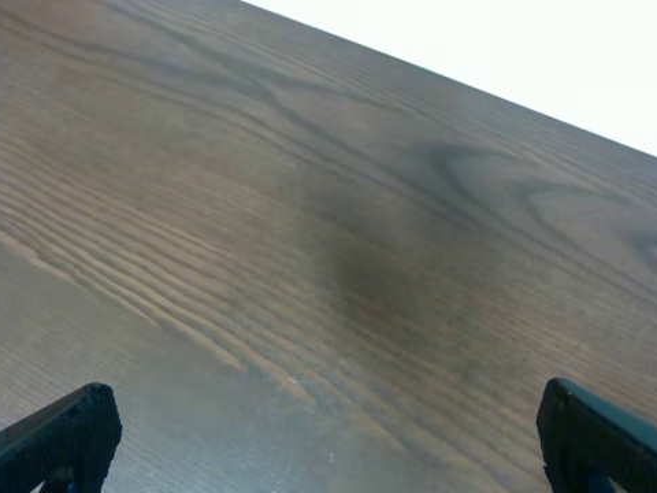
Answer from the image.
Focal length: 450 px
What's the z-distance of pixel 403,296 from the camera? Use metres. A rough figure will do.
~0.37 metres
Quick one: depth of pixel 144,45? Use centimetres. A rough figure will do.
~46 centimetres
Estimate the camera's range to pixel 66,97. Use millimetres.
~432 millimetres
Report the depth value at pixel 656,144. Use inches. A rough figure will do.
~17 inches
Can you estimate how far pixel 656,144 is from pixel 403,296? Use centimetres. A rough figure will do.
~29 centimetres
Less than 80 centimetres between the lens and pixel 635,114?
yes
